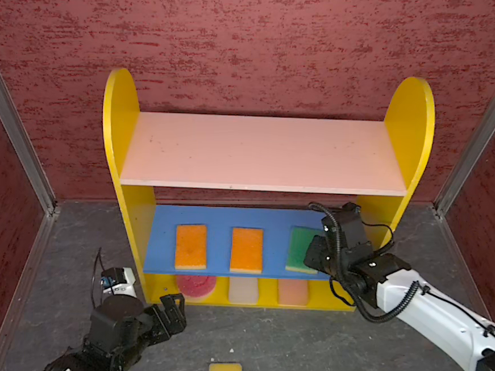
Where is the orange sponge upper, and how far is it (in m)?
(191, 241), 0.939 m
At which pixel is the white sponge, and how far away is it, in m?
(242, 290), 0.996 m
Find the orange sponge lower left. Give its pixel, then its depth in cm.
(245, 244), 93.7 cm
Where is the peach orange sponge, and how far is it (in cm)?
(290, 292), 100.1 cm
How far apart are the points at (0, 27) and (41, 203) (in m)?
0.498
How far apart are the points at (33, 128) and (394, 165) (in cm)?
89.4
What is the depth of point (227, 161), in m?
0.747
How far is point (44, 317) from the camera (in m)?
0.990
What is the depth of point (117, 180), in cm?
70.2
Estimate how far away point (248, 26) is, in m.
0.870
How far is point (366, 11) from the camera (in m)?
0.848
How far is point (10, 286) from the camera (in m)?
1.079
